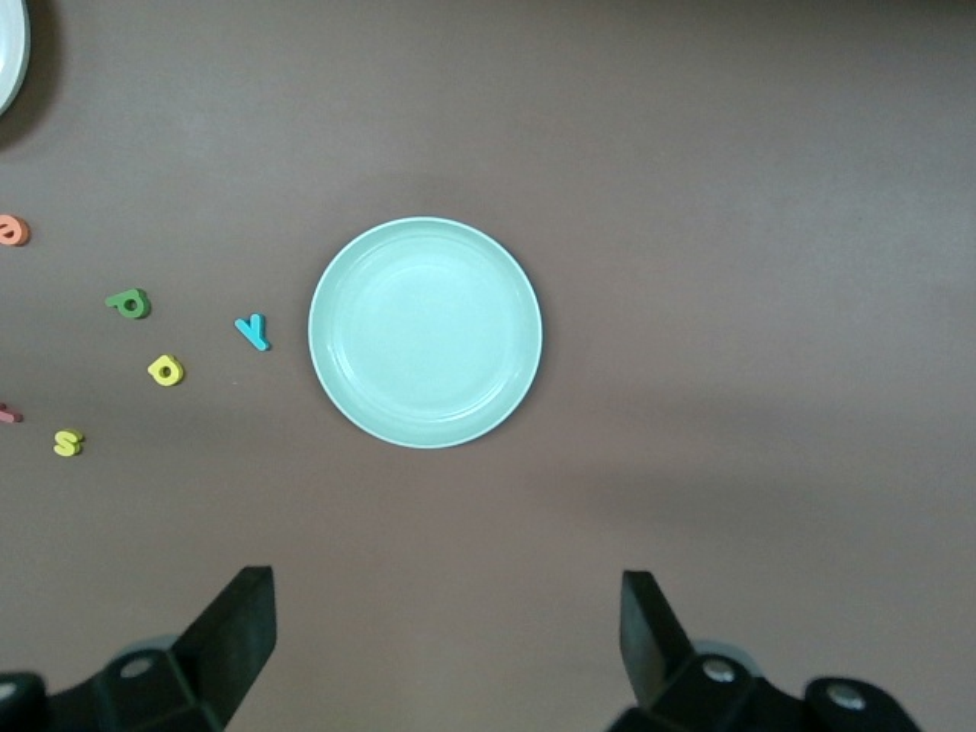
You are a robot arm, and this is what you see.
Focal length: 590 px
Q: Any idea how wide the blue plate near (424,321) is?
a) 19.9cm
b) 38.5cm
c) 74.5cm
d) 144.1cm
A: a
